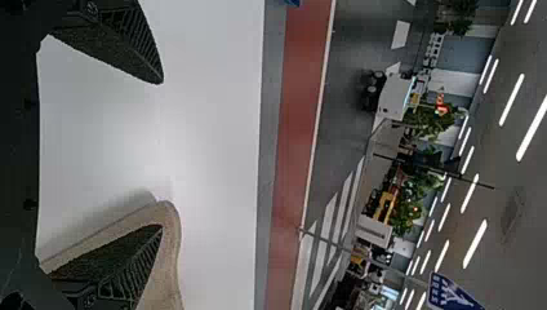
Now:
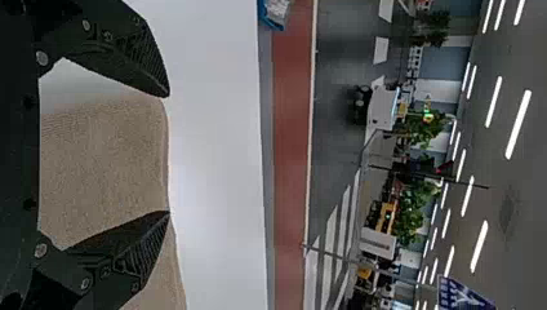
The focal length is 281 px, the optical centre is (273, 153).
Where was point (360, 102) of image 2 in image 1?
[372, 88]
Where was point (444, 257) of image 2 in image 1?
[437, 250]
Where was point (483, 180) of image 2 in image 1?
[488, 179]
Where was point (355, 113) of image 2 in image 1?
[366, 99]
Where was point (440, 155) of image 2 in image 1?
[447, 149]
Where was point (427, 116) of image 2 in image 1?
[440, 109]
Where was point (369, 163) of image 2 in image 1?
[374, 152]
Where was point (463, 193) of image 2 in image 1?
[466, 190]
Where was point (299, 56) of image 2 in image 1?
[314, 35]
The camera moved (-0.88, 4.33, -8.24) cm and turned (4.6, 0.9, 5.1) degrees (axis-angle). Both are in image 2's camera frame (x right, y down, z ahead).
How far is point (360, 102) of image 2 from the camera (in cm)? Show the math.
Match in image 1: (372, 88)
Lens distortion: small
Corrected for the turn = (372, 88) rotated by (-4.6, -0.9, -5.1) degrees = (360, 104)
Shift in y = 104 - 102 = 2 px, too small to triangulate
Depth ≈ 494.7 cm
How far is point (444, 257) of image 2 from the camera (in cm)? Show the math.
Match in image 1: (437, 250)
Lens distortion: small
Corrected for the turn = (437, 250) rotated by (-4.6, -0.9, -5.1) degrees = (445, 260)
Shift in y = 260 - 257 = 3 px, too small to triangulate
Depth ≈ 905.3 cm
